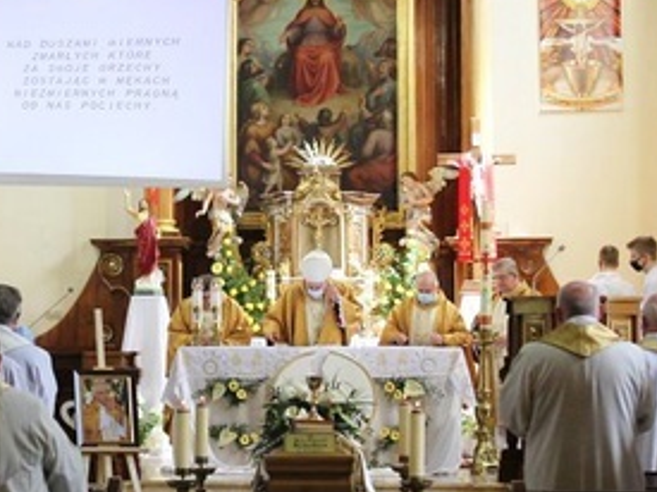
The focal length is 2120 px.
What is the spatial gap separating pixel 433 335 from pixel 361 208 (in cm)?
253

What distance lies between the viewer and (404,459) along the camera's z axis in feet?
33.9

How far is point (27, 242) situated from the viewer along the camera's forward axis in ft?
62.0

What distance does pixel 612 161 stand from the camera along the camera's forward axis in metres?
19.0

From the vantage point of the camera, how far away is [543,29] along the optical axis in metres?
19.1

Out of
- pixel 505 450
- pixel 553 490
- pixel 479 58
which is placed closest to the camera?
pixel 553 490

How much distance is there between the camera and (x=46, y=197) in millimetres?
18922

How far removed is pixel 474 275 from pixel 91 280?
3248 mm

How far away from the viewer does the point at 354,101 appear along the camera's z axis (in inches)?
745

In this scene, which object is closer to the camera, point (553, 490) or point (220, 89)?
point (553, 490)

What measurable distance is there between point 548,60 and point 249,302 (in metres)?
3.87

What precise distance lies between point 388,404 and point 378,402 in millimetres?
71

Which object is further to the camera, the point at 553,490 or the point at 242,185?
the point at 242,185

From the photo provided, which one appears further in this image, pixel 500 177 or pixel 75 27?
pixel 500 177

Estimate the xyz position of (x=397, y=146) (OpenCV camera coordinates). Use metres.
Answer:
(0.61, -0.88, 18.82)

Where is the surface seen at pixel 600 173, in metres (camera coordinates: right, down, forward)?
(2.39, -0.65, 18.99)

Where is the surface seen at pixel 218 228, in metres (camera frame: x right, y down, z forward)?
(-0.92, -0.15, 17.78)

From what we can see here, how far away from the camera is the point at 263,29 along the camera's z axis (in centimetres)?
1901

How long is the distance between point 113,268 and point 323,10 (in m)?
3.03

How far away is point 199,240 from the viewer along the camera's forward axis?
18.3 m

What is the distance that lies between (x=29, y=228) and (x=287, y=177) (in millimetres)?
2369

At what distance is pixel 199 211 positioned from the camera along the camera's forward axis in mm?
18225

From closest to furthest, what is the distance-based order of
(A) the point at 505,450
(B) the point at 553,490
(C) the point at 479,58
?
(B) the point at 553,490 < (A) the point at 505,450 < (C) the point at 479,58
